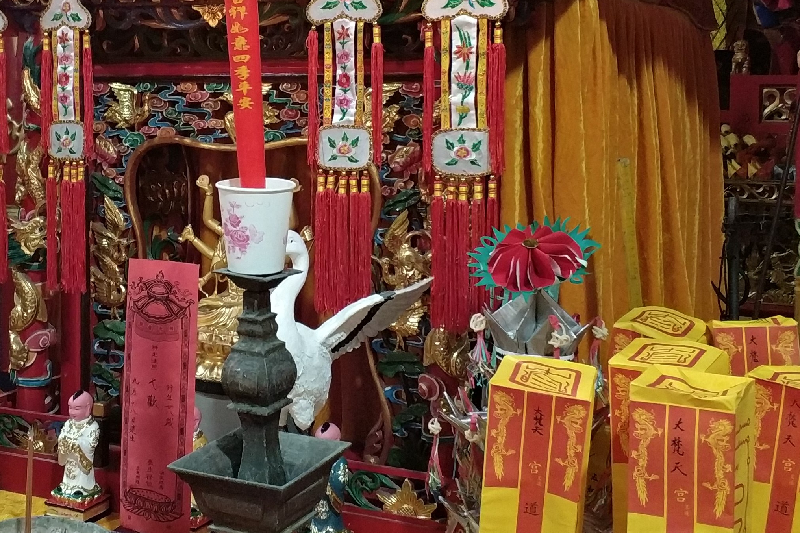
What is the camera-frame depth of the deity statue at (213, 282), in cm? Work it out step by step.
Opposite edges: (198, 177), (220, 379)
Actual size across the line of sight ≈ 29.3 cm
Apparent size = sqrt((220 - 198)^2 + (379 - 177)^2) = 203 px
Focal length ≈ 1240 px
Depth = focal length * actual size / apparent size = 1240 * 29.3 / 203 = 179.0 cm
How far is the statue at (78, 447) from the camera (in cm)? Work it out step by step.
Opposite edges: (88, 393), (71, 510)
Actual size across the line of sight ≈ 16.6 cm
Apparent size = sqrt((88 - 71)^2 + (510 - 393)^2) = 118 px
Depth = focal length * actual size / apparent size = 1240 * 16.6 / 118 = 174.4 cm
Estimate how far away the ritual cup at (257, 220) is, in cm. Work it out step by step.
Opposite edges: (267, 177), (267, 275)
Actual size across the line of sight ≈ 8.8 cm
Apparent size = 275 - 177 = 98 px
Depth = focal length * actual size / apparent size = 1240 * 8.8 / 98 = 111.3 cm
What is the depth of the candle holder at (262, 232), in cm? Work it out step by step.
Opposite edges: (266, 177), (265, 275)
Actual size across the line of sight ≈ 8.8 cm
Apparent size = sqrt((266 - 265)^2 + (275 - 177)^2) = 98 px
Depth = focal length * actual size / apparent size = 1240 * 8.8 / 98 = 111.3 cm
